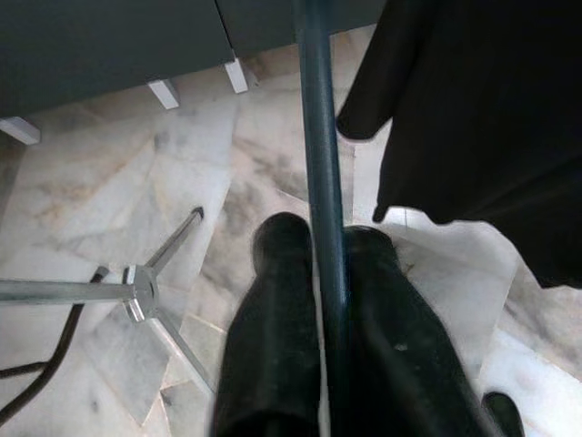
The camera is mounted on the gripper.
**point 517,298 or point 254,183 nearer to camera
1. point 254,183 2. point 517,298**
2

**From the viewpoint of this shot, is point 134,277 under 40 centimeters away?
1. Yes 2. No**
2

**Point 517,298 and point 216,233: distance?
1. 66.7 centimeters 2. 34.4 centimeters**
1

